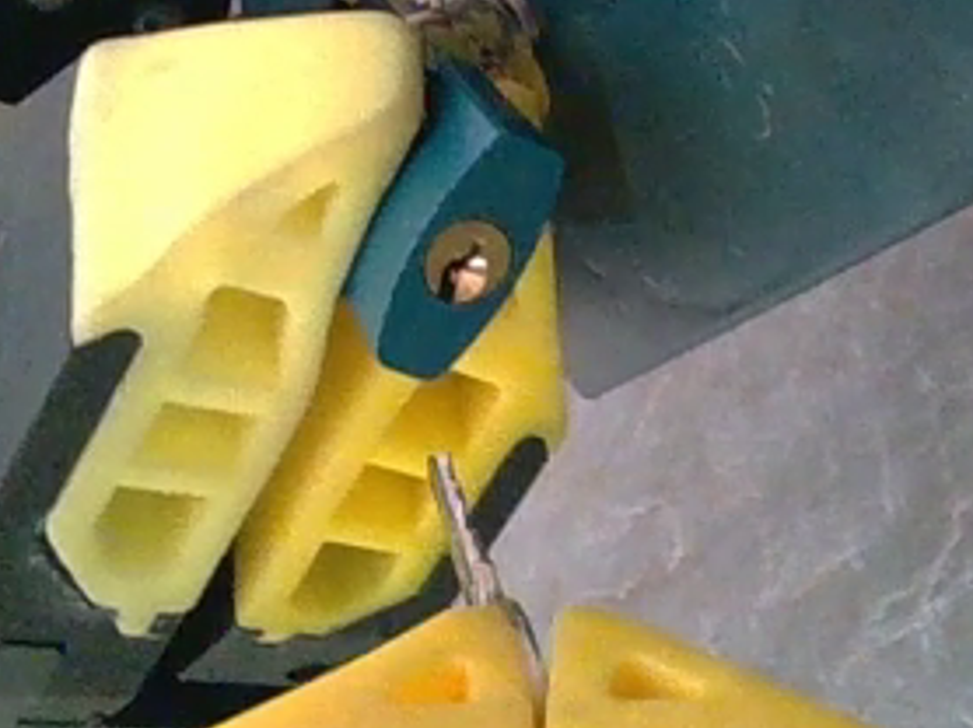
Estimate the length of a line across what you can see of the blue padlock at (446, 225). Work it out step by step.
Physical size ≈ 1.4 cm
Edge pixels: (383, 199), (525, 257)
Size in the image = √((525 - 383)² + (257 - 199)²) = 153 px
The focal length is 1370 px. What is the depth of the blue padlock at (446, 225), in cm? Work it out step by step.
Distance = focal length · physical size / size in the image = 1370 · 1.4 / 153 = 12.5 cm
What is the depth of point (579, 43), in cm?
13.3
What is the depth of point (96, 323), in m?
0.120
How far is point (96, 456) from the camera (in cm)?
12.8
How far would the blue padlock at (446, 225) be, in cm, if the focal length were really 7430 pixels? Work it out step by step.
Distance = focal length · physical size / size in the image = 7430 · 1.4 / 153 = 68.0 cm
